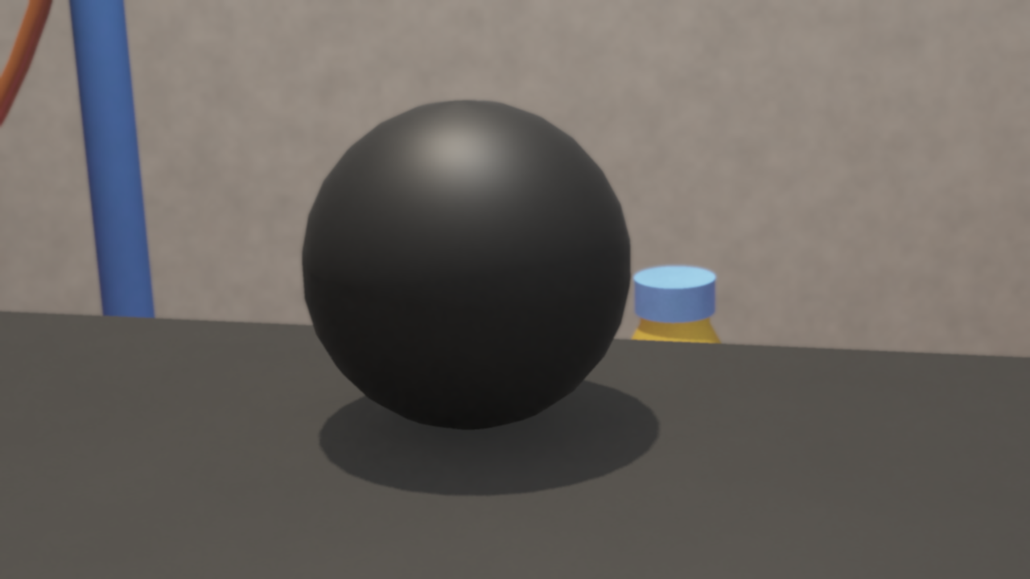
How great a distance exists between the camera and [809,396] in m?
0.354

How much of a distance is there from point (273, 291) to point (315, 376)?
9.352 feet

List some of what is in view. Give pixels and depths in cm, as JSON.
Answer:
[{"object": "ball", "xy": [466, 264], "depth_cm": 30.5}]

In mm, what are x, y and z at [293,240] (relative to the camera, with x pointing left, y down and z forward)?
(422, -93, 3167)

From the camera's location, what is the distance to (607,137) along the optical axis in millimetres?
3088

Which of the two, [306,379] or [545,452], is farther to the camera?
[306,379]

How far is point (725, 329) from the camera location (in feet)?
10.444

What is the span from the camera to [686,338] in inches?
24.00

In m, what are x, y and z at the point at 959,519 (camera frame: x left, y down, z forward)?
(-0.078, 0.040, 0.291)

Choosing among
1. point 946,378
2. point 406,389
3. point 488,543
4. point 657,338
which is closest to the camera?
point 488,543

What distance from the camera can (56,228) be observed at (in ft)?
10.428

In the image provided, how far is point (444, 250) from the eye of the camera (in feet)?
0.999

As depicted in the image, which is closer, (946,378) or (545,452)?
(545,452)

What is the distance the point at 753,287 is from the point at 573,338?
9.436 feet

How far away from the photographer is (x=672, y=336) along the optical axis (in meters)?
0.610

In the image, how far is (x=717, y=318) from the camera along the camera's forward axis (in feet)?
10.427

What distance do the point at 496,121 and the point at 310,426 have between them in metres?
0.077

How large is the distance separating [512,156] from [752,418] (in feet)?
0.253
